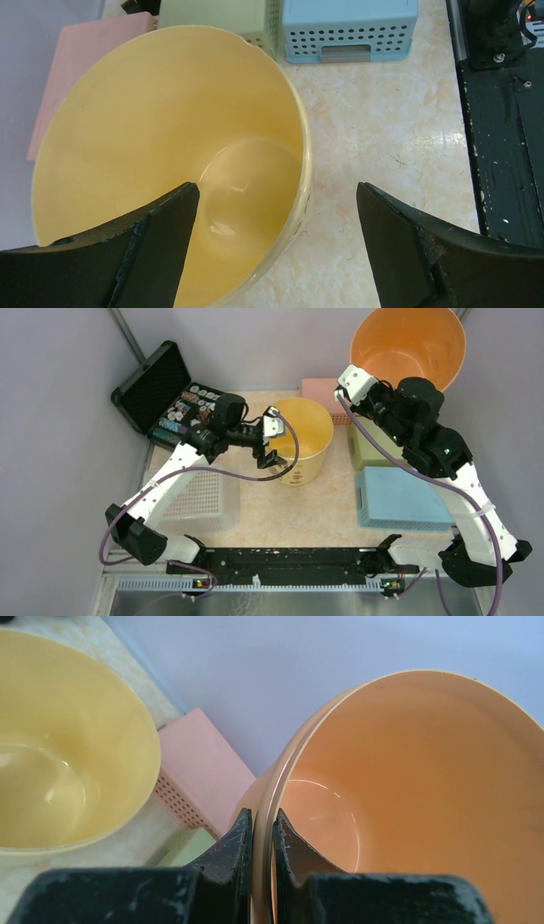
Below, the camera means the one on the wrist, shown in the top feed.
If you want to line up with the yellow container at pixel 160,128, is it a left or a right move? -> Left
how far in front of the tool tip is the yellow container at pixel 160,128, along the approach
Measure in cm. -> 15.7 centimetres
